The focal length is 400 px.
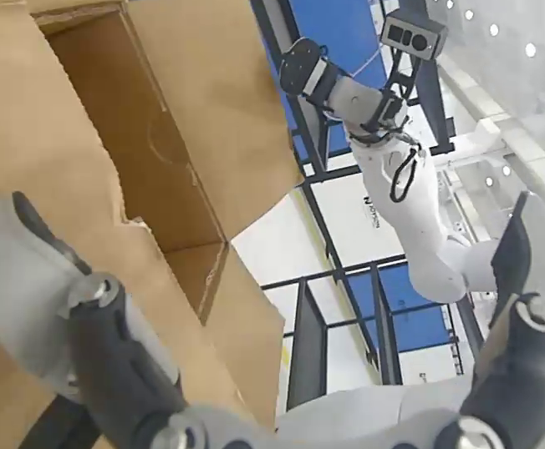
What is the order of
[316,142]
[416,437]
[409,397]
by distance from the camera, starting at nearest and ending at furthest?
[416,437], [409,397], [316,142]

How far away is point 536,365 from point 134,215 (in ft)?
1.228

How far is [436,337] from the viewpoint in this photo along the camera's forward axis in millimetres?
3547

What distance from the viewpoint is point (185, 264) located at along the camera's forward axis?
15.44 inches

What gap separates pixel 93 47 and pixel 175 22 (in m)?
0.066

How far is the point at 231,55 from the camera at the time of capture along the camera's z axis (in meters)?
0.363

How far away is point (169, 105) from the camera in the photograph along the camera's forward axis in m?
0.336

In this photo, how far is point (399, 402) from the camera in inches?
20.17

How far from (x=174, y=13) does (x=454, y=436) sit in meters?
0.348

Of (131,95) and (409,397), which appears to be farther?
(409,397)

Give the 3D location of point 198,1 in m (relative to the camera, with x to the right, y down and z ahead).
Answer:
(-0.064, -0.190, 0.329)

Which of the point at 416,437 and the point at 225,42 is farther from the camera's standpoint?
the point at 225,42

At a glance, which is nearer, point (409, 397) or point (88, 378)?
point (88, 378)

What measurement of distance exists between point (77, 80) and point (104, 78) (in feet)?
0.075

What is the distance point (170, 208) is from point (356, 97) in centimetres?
22.0

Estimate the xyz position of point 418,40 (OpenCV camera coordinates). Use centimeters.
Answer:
(15.7, -19.9, 39.9)

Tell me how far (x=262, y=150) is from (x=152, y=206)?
0.391 ft

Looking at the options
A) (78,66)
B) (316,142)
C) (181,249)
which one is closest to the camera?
(78,66)

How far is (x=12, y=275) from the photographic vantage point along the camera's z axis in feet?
0.285

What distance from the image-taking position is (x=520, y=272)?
0.311 feet

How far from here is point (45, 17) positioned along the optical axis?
217mm

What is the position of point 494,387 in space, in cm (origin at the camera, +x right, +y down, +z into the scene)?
(3.8, 2.9, 6.7)

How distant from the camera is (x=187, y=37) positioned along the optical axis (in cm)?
33.1
